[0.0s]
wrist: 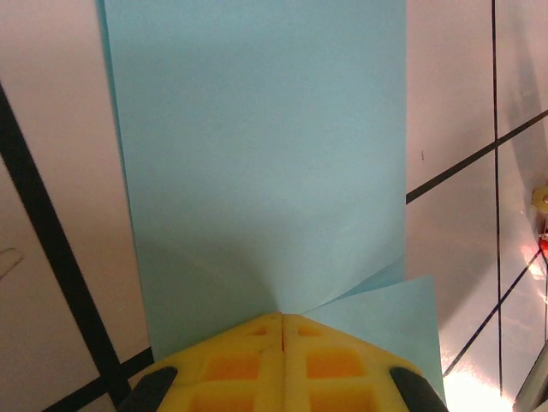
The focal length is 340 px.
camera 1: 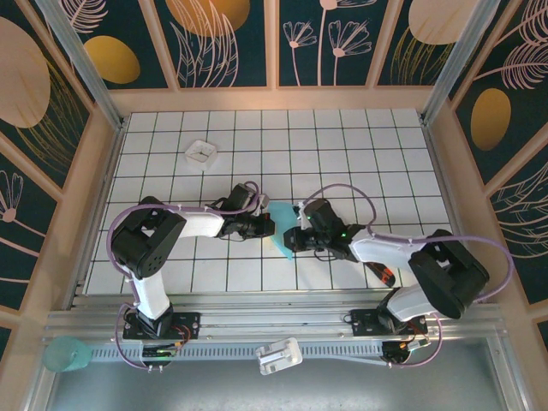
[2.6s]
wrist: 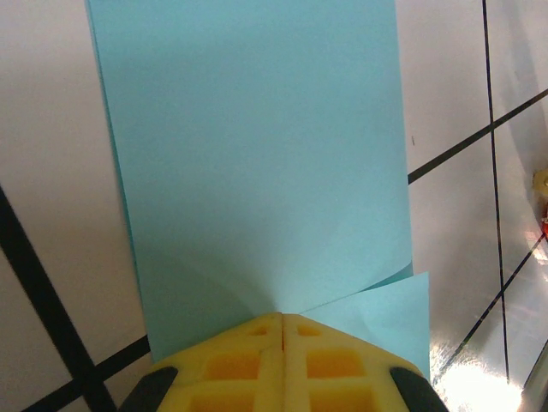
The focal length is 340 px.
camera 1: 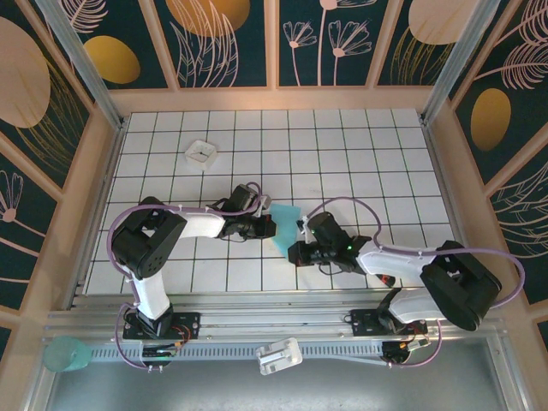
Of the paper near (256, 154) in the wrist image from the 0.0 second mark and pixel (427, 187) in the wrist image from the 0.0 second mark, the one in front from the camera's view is the paper near (256, 154) in the wrist image from the 0.0 second mark.
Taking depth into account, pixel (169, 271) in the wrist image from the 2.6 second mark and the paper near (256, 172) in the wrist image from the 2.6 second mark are 32 mm apart.
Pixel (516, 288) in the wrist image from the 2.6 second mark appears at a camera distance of 220 mm.
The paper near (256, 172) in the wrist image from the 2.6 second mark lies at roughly 86 mm from the camera.
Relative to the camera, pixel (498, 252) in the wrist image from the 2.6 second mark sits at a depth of 196 mm.
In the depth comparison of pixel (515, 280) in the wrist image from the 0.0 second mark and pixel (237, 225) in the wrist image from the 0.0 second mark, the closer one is pixel (237, 225) in the wrist image from the 0.0 second mark.
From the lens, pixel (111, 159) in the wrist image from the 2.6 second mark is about 65 mm away.
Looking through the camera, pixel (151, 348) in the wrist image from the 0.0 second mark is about 73 mm away.
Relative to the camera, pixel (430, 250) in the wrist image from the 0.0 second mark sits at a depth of 146 mm.
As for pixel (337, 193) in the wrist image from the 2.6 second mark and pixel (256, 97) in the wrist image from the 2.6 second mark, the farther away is pixel (337, 193) in the wrist image from the 2.6 second mark.
